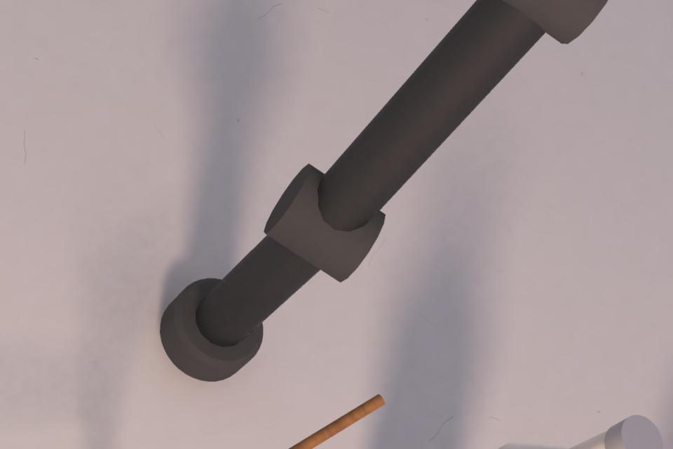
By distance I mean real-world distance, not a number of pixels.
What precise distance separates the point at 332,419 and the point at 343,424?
0.264 metres

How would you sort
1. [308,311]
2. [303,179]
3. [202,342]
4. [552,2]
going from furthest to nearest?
[308,311] → [202,342] → [303,179] → [552,2]

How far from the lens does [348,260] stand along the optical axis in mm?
1009

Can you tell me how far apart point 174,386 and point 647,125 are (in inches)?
23.03

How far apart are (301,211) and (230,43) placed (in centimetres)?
35.6

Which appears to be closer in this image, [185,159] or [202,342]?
[202,342]

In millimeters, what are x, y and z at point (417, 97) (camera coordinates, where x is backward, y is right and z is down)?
(-931, 47, -74)

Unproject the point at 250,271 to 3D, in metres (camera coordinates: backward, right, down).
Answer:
(-1.073, -0.058, 0.031)

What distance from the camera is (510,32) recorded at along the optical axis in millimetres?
883

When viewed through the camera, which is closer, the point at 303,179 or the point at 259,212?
the point at 303,179

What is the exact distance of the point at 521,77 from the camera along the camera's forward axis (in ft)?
4.802

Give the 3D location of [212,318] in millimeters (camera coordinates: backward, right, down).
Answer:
(-1126, -88, 66)

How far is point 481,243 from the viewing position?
1.352 meters

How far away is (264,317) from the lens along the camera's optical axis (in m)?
1.109

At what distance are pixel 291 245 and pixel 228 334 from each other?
0.458 feet

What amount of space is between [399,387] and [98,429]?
25.5 cm

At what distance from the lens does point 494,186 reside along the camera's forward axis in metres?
1.388

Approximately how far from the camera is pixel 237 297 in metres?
1.094

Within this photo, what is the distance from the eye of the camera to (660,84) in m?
1.550

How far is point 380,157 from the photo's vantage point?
0.960 meters

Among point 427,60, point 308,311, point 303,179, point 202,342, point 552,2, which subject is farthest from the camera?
point 308,311

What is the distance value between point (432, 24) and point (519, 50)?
1.810 feet
